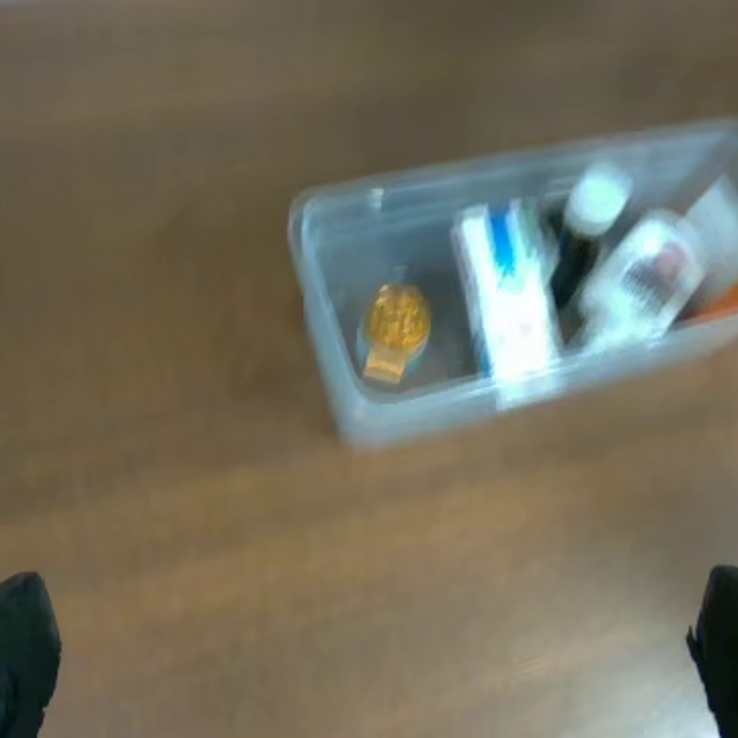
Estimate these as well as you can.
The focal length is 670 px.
lateral gap from the fingertips to the container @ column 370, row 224 (centimeters) ... 0.8 to the left
measured depth of the container (centimeters) ... 39.0
